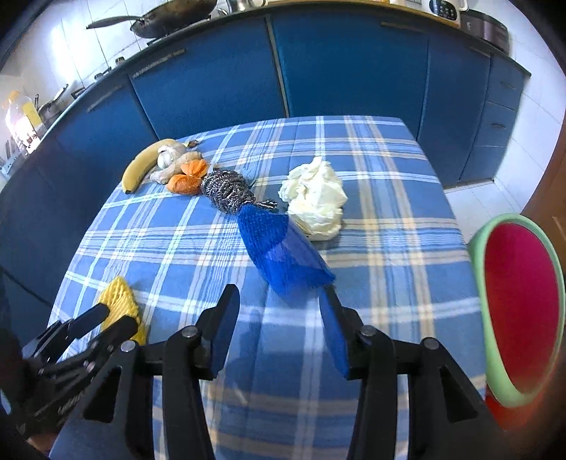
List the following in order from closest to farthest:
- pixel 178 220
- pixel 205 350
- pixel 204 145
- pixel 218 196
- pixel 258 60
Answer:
pixel 205 350, pixel 218 196, pixel 178 220, pixel 204 145, pixel 258 60

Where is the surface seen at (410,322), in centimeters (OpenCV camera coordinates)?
(9.4, 6.5, 13.0)

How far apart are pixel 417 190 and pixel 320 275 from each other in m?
0.155

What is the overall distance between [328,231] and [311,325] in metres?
0.071

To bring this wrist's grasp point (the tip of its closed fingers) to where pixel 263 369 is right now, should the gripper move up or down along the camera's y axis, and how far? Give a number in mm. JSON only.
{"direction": "down", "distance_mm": 58}

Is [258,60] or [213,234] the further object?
[258,60]

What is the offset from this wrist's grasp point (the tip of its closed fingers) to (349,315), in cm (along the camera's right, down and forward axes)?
(2.9, -0.1, -4.1)

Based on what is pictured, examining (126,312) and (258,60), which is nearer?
(126,312)

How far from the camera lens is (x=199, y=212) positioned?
0.240 metres

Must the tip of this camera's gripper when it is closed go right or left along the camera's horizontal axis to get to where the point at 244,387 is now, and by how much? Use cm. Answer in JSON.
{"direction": "left", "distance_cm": 2.7}

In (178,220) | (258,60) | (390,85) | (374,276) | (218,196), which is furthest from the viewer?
(390,85)

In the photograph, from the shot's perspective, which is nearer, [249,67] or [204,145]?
[204,145]

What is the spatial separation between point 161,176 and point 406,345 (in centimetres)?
34.9

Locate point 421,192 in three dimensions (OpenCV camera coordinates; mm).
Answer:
(152, -46, 197)

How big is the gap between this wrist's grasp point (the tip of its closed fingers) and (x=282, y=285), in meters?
0.014

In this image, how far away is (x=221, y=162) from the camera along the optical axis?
29.4 centimetres

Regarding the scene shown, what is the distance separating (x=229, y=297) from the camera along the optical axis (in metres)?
0.101

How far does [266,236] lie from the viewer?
143 mm

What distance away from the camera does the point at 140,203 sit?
285 millimetres

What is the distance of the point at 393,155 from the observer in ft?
0.790

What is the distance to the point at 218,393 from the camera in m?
0.122

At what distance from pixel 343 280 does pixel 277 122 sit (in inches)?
11.87

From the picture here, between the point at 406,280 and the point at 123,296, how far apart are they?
0.857 feet

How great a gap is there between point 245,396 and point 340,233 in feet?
0.502

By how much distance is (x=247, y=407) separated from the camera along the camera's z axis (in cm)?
11.5

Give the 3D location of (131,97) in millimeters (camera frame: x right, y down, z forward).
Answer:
(-404, -370, 392)

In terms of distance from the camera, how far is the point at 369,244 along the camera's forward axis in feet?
0.575
